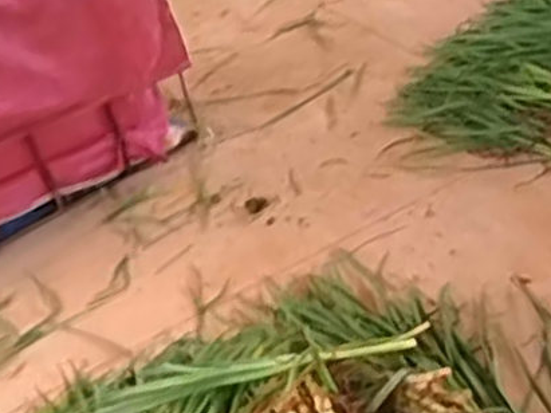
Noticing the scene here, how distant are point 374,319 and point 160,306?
1.174 ft

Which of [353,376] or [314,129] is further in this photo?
[314,129]

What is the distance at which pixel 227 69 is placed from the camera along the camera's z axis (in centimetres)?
212.3

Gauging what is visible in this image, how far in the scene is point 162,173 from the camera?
5.731 ft

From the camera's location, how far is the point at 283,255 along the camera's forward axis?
1507 millimetres

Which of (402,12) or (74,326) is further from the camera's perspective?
(402,12)

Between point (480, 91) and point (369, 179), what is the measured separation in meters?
0.302

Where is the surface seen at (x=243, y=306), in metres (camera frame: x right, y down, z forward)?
(-0.043, 0.151, 1.388)

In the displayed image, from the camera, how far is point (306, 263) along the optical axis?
1.480m

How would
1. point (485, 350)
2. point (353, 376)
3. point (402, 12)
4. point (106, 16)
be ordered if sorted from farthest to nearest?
point (402, 12), point (106, 16), point (485, 350), point (353, 376)

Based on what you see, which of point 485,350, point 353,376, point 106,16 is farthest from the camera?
point 106,16

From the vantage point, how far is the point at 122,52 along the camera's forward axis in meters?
1.657

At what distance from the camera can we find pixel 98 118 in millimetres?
1688

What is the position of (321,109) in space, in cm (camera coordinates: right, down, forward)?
(9.7, -19.9, 183.7)

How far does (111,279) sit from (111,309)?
2.81 inches

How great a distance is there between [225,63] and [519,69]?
29.56 inches

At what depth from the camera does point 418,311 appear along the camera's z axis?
1.262m

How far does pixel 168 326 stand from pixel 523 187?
0.631 metres

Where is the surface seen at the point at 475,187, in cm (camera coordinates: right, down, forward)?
(34.9, -3.4, 152.7)

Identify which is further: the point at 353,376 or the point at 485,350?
the point at 485,350

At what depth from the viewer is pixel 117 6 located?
5.309 ft

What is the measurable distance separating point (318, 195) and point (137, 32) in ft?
1.407

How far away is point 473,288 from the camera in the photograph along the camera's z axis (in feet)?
4.306
